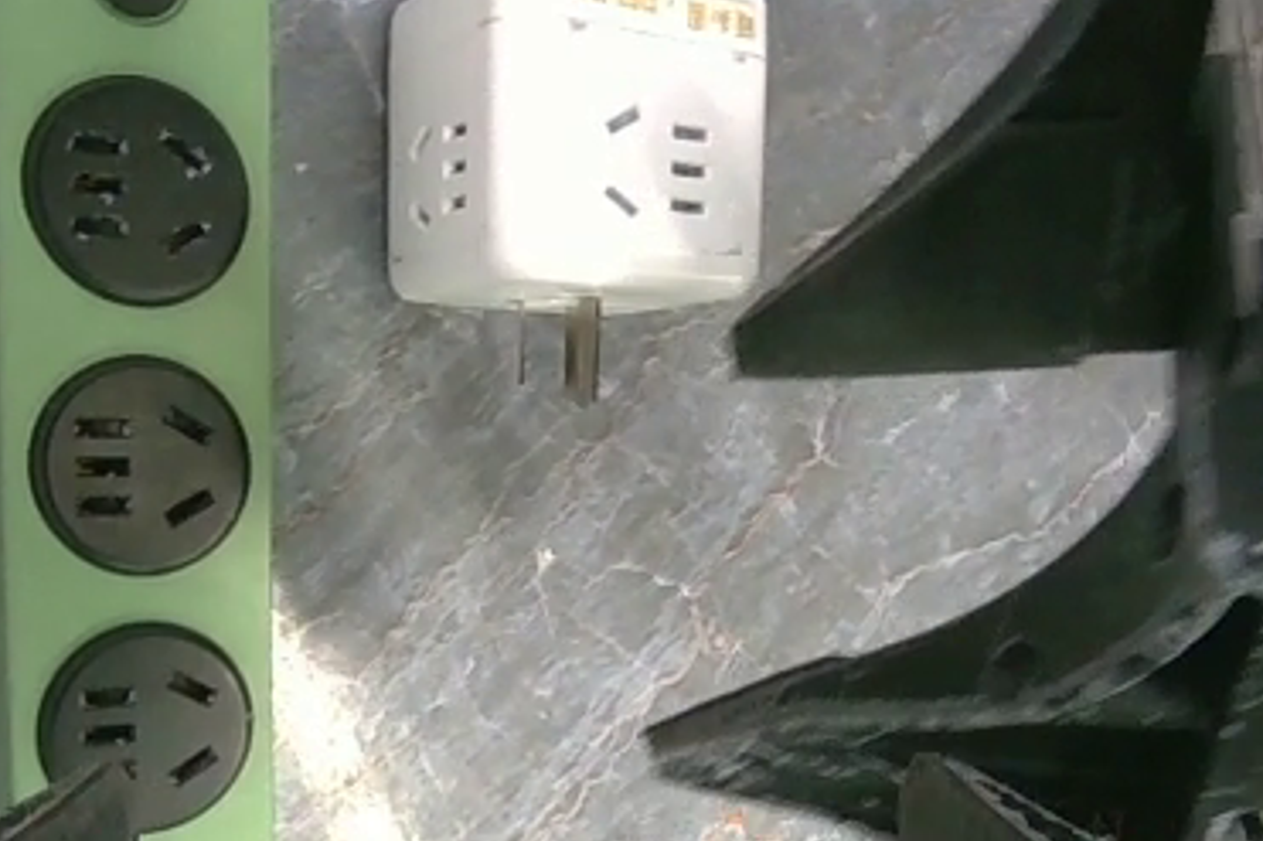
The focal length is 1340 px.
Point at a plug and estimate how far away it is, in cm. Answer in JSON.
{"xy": [573, 80], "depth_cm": 22.4}
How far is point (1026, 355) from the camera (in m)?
0.25
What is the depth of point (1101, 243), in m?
0.22
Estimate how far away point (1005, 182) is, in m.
0.22
